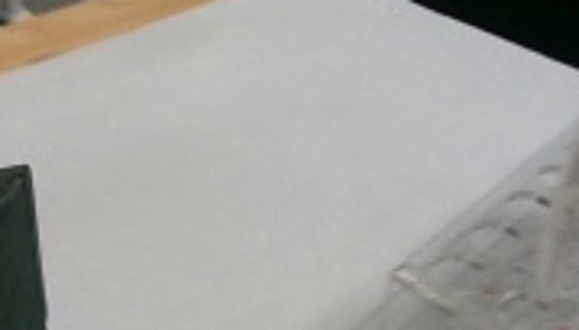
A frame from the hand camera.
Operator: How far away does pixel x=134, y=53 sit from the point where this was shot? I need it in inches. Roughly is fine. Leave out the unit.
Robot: 19
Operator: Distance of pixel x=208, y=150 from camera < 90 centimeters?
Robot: yes
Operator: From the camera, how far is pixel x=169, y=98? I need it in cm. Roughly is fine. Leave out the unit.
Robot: 43
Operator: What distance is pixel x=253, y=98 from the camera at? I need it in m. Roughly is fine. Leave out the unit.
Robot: 0.44
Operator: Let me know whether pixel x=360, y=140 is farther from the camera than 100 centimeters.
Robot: no
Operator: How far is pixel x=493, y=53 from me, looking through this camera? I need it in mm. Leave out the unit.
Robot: 505
